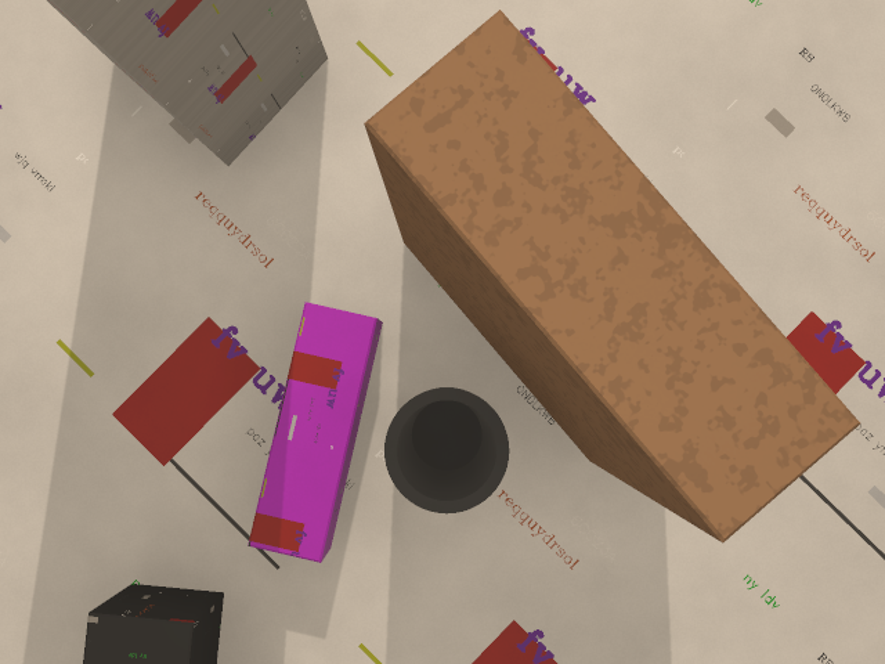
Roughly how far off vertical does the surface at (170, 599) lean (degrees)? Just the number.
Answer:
0
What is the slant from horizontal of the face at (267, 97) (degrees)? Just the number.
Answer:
90
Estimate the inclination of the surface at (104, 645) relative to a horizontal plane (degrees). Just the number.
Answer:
0
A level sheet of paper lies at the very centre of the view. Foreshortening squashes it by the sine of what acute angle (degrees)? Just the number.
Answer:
87
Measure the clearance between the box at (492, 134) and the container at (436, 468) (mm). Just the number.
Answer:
17
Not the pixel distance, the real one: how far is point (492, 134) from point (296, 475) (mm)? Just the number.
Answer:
178
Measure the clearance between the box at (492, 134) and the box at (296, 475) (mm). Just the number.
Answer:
28
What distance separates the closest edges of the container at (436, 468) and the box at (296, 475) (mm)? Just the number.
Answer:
16
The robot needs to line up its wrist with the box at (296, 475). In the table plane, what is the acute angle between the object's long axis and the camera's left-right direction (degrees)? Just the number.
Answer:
77
